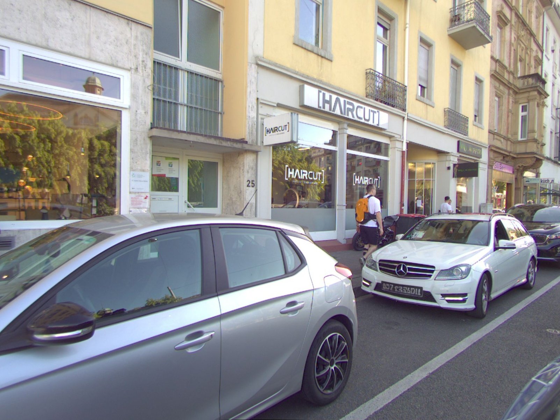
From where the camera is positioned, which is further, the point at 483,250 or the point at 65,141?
the point at 65,141

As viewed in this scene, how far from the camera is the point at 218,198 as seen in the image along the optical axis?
26.7ft

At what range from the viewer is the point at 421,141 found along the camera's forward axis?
13.5 meters

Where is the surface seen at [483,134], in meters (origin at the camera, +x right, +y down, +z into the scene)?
(10.20, -3.63, 17.92)

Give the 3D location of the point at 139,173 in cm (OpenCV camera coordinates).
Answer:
(-250, -63, 604)

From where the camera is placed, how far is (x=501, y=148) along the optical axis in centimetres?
1943

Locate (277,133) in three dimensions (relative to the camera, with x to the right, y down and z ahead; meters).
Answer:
(-0.07, -1.62, 7.66)

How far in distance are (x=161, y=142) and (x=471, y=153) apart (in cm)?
1518

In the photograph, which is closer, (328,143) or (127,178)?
(127,178)

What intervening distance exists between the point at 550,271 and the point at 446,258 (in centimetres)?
566

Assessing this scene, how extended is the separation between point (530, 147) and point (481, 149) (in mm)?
6307

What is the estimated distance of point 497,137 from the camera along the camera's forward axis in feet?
64.0

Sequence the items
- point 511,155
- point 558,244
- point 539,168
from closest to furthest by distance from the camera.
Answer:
point 558,244, point 511,155, point 539,168

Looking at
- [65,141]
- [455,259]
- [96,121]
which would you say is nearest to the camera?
[455,259]

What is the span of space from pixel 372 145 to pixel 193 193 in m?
8.28

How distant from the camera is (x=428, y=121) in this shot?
1346 cm

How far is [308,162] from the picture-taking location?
16163 mm

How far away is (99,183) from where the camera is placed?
7.36 metres

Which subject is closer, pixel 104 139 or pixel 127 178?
pixel 127 178

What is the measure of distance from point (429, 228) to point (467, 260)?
2516 millimetres

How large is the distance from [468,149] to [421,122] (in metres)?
4.43

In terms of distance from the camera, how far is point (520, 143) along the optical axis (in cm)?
2176

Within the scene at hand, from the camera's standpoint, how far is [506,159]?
805 inches
